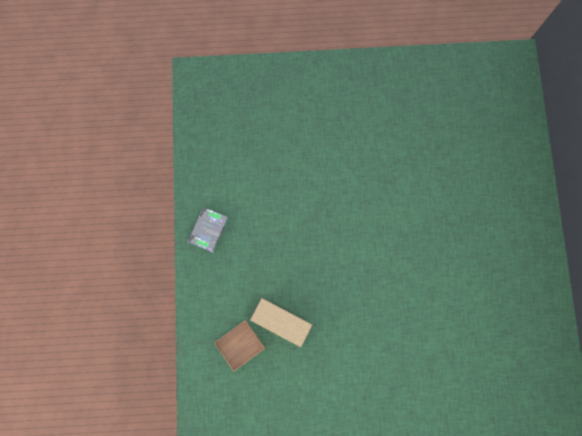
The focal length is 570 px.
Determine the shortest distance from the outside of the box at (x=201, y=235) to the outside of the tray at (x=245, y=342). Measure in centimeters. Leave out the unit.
13.7
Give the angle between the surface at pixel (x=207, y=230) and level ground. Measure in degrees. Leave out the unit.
0
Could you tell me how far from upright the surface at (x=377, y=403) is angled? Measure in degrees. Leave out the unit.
90
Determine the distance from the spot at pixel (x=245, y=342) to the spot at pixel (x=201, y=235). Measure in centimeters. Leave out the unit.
20.9
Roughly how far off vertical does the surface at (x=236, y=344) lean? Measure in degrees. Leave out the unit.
90
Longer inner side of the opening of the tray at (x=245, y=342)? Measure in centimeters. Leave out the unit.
6.4
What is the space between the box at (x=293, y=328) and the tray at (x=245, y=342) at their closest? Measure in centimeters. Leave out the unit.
1.0
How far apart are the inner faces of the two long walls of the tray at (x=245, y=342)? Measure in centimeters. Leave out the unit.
5.7
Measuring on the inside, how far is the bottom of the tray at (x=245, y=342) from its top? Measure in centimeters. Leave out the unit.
1.1
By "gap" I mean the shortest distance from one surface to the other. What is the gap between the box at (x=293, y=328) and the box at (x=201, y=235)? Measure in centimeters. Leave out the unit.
12.7
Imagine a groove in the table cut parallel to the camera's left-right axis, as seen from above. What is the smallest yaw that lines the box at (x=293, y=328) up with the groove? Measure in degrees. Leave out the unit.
28
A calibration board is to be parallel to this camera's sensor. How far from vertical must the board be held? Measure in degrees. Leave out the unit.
79
